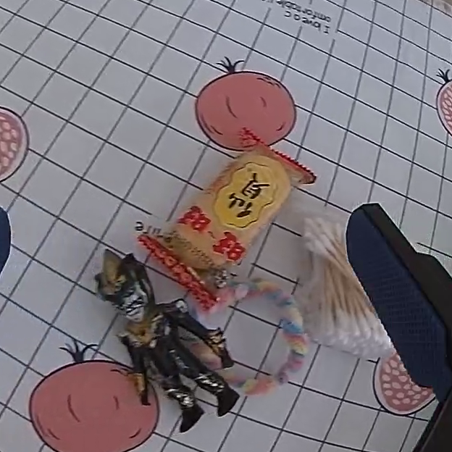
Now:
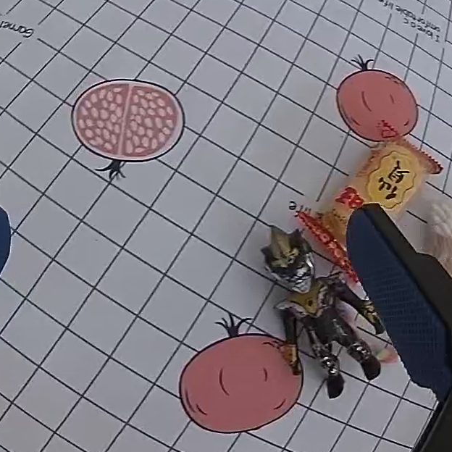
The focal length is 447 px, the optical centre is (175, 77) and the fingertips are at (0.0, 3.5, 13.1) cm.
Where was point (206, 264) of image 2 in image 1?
[47, 289]
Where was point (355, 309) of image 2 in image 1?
[200, 339]
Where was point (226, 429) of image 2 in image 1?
out of view
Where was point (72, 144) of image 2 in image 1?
out of view
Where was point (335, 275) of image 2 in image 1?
[174, 302]
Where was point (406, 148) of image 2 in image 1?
[269, 158]
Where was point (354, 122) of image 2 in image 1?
[215, 132]
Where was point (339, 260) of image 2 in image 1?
[188, 284]
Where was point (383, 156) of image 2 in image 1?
[236, 169]
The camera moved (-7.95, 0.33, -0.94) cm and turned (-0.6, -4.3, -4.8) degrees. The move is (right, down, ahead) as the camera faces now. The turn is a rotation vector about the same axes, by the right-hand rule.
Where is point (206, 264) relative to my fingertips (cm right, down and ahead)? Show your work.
In image 1: (47, 289)
Lens distortion: too large to triangulate
Estimated depth ≈ 23.2 cm
Right of the camera ≈ 1.7 cm
Down from the camera ≈ 10.4 cm
Offset = (right, down, depth) - fingertips = (1.7, 10.4, 23.2) - (0.0, 3.5, 13.1) = (1.7, 6.9, 10.1) cm
Between the fingers? no
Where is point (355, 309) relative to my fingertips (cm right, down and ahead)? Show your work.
In image 1: (200, 339)
Lens distortion: too large to triangulate
Estimated depth ≈ 21.3 cm
Right of the camera ≈ 10.2 cm
Down from the camera ≈ 13.1 cm
Offset = (right, down, depth) - fingertips = (10.2, 13.1, 21.3) - (0.0, 3.5, 13.1) = (10.2, 9.6, 8.2) cm
Between the fingers? no
